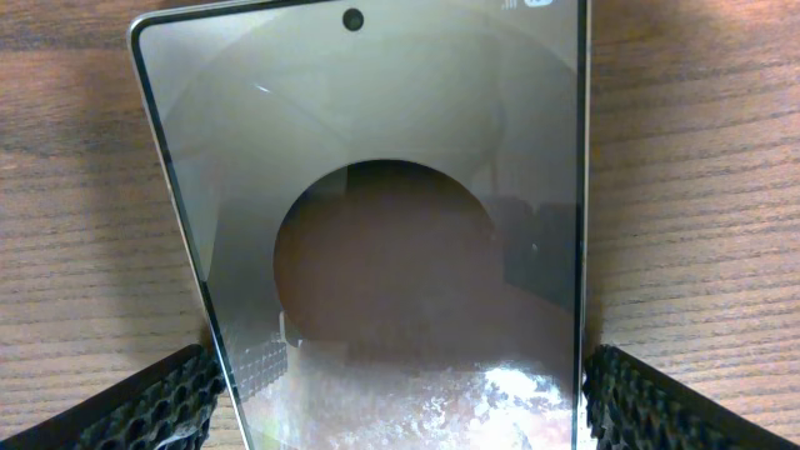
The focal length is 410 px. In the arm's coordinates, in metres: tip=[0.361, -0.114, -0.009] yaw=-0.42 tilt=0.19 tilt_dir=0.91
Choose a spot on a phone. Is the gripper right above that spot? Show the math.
Phone: pixel (370, 123)
Going straight down, the gripper lands at: (399, 369)
Gap right in the image: about -0.006 m
Gap up in the image: about 0.057 m
Image right, in the arm's axes = (cos(yaw), sin(yaw)) = (cos(-0.42), sin(-0.42)) = (0.913, -0.408)
Image up, in the arm's axes = (-sin(yaw), cos(yaw)) = (0.408, 0.913)
Move = gap right * image right + gap up * image up = -0.006 * (0.913, -0.408) + 0.057 * (0.408, 0.913) = (0.018, 0.054) m
New position = tip + move = (0.361, -0.114) + (0.018, 0.054) = (0.379, -0.060) m
Length of the move = sqrt(0.018^2 + 0.054^2) = 0.057 m
Lined up (within 0.02 m)? 0.057 >= 0.02, so no
